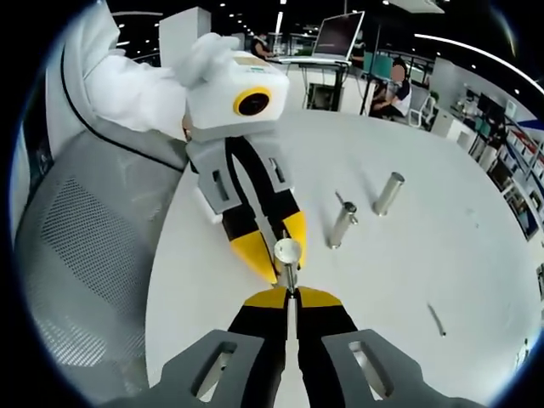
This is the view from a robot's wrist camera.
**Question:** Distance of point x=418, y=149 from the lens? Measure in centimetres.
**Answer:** 40.0 centimetres.

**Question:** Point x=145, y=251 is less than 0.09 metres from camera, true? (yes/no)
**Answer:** No.

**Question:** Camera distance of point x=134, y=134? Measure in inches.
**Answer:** 7.7 inches.

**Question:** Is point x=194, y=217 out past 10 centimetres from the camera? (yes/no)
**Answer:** Yes.

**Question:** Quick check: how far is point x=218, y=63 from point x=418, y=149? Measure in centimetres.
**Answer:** 54.7 centimetres.

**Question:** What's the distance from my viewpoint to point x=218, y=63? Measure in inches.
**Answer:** 3.2 inches.

